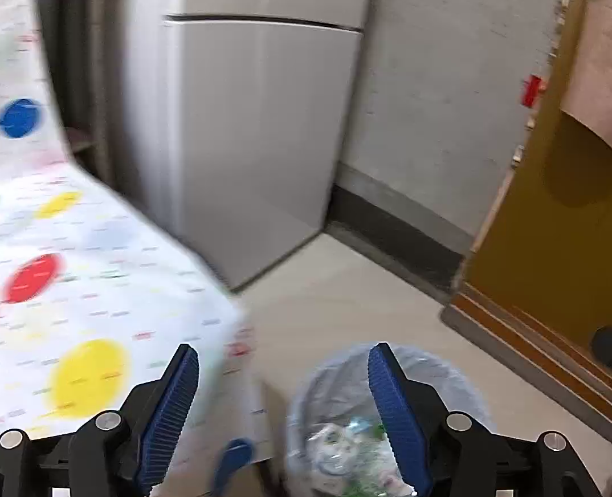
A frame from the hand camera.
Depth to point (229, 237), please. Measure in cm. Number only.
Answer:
69.8
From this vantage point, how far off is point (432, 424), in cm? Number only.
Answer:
7.3
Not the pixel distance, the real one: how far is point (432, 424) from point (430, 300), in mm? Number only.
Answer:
916
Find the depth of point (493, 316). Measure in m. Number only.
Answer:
0.876
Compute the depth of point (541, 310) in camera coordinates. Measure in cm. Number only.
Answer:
77.0
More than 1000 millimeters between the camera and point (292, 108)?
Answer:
no
